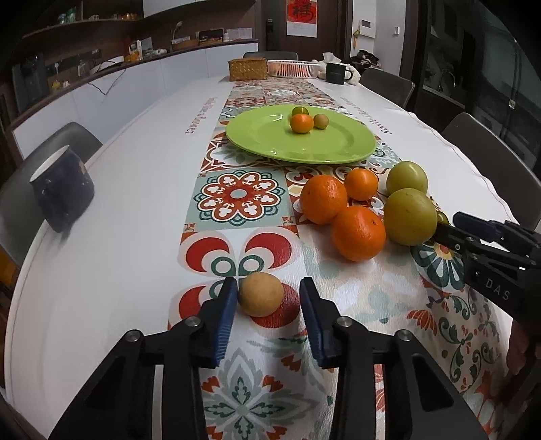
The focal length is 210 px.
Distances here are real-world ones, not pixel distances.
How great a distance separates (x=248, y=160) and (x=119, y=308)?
208 millimetres

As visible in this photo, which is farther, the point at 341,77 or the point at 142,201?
the point at 341,77

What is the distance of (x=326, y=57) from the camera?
2.385ft

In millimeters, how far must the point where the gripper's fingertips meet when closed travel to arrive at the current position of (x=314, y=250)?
49

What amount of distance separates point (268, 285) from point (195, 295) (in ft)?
0.184

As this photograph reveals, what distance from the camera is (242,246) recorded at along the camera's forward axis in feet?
0.529

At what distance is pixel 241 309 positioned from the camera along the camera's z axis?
128mm

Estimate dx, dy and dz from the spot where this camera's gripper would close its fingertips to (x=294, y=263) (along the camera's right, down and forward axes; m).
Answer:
(0.020, -0.010, 0.020)

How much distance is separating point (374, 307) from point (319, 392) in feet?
0.225

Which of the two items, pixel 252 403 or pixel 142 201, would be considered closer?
pixel 252 403

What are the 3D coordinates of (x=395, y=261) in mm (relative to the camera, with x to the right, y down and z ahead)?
(105, 26, 148)

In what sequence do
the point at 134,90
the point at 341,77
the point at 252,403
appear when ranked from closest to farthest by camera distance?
1. the point at 252,403
2. the point at 341,77
3. the point at 134,90

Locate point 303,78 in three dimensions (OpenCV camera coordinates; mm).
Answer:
(154, -664, 724)

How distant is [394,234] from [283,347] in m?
0.117

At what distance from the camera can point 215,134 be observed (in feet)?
0.992

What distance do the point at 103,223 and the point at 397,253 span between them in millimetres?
300

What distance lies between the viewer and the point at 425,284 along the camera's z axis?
132 mm

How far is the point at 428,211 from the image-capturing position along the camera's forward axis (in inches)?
4.90

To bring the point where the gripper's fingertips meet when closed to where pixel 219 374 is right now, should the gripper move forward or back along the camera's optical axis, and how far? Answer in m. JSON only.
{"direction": "back", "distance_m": 0.031}

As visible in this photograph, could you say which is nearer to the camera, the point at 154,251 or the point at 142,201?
the point at 154,251

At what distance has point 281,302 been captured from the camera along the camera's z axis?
0.432ft

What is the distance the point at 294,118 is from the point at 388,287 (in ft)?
0.815

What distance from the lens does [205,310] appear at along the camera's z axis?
89mm

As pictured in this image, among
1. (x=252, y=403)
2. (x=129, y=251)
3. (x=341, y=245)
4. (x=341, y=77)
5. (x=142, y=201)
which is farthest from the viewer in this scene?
(x=341, y=77)

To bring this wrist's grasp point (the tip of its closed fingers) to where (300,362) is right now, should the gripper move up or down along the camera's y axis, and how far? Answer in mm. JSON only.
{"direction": "down", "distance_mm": 44}

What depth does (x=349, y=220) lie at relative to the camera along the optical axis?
0.436ft

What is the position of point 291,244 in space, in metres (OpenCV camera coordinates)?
(0.018, 0.011, 0.162)
